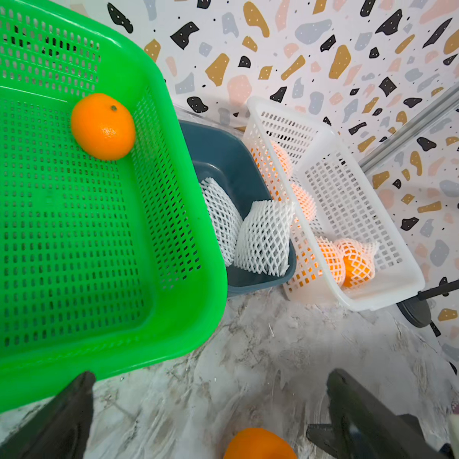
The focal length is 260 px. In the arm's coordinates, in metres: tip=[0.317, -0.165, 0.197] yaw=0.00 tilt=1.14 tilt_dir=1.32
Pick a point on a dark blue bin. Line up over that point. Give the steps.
Dark blue bin: at (220, 155)
Spot straight below the gripper: (107, 411)
Offset right in the picture ≈ 0.096 m
Offset up in the picture ≈ 0.332 m
Picture right, in the arm's axes = (cos(yaw), sin(yaw)) = (cos(0.00), sin(0.00)) = (1.000, 0.000)
Picture up, in the arm's axes = (-sin(yaw), cos(yaw)) = (0.000, 1.000)
Move = offset right * picture right + offset up * picture up = 0.096 * (1.000, 0.000) + 0.332 * (0.000, 1.000) = (0.096, 0.332) m
Goal = tip + move = (0.317, -0.165) + (0.096, 0.332) = (0.413, 0.167) m
Length of the move = sqrt(0.096^2 + 0.332^2) = 0.346 m
Lined up to begin with (within 0.02 m)? 0.346 >= 0.02, so no
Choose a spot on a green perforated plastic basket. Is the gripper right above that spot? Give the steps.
Green perforated plastic basket: at (36, 263)
Spot straight below the gripper: (107, 411)
Offset right in the picture ≈ -0.092 m
Offset up in the picture ≈ 0.109 m
Picture right, in the arm's axes = (cos(yaw), sin(yaw)) = (cos(0.00), sin(0.00)) = (1.000, 0.000)
Picture up, in the arm's axes = (-sin(yaw), cos(yaw)) = (0.000, 1.000)
Move = offset right * picture right + offset up * picture up = -0.092 * (1.000, 0.000) + 0.109 * (0.000, 1.000) = (-0.092, 0.109) m
Goal = tip + move = (0.317, -0.165) + (-0.092, 0.109) = (0.225, -0.056) m
Length of the move = sqrt((-0.092)^2 + 0.109^2) = 0.143 m
Lined up (within 0.02 m)? 0.143 >= 0.02, so no
